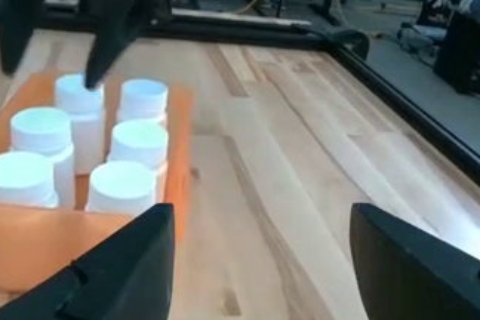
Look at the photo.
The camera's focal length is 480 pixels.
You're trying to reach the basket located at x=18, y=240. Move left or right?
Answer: Left
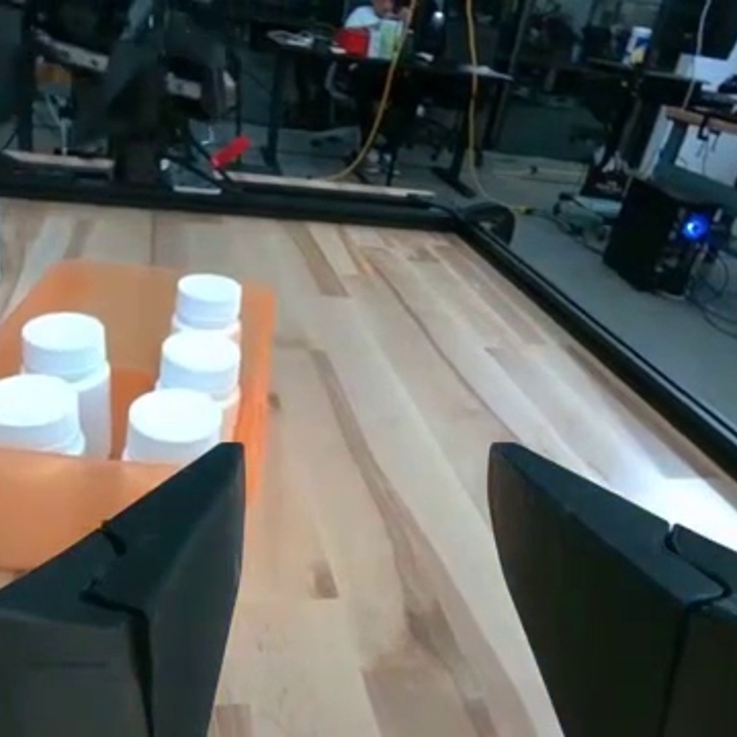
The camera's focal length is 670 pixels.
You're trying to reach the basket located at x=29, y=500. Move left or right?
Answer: Left
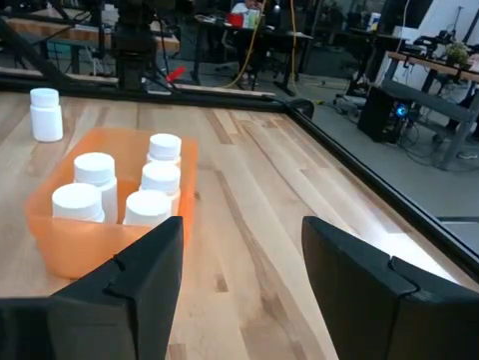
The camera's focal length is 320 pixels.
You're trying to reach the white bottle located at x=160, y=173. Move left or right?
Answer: Left
